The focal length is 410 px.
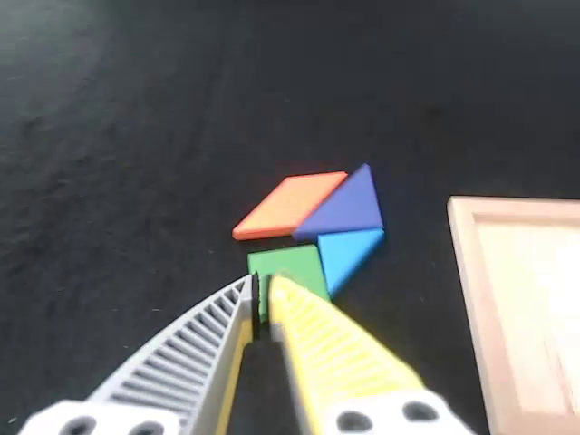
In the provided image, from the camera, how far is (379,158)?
253 mm

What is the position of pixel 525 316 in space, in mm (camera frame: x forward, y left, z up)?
(190, -112, -48)

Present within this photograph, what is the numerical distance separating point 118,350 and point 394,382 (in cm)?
14.3

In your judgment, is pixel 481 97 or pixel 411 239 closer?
pixel 411 239

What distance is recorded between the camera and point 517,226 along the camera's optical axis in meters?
0.22

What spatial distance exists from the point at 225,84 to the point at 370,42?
0.403 ft

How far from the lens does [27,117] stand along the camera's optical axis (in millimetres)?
288

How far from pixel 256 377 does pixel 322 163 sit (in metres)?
0.13

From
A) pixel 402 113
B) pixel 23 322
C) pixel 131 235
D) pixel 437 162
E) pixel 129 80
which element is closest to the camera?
pixel 23 322

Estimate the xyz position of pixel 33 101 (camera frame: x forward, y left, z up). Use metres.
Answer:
(0.299, 0.178, 0.080)

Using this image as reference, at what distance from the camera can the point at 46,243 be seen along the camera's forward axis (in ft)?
0.73

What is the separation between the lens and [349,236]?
20.9cm

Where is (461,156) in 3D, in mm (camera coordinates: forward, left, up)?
(252, -110, 34)

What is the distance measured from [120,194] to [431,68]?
235mm

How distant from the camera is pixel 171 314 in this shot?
0.643 feet

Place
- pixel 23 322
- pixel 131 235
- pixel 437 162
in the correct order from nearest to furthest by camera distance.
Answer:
pixel 23 322, pixel 131 235, pixel 437 162

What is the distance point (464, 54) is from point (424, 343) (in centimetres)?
23.4

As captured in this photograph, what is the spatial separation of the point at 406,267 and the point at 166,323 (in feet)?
0.39

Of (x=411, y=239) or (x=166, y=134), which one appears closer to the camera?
(x=411, y=239)

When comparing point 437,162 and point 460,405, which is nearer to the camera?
point 460,405

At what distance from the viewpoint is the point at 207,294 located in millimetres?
201

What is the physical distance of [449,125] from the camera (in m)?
0.27

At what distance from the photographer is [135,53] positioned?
0.33 m
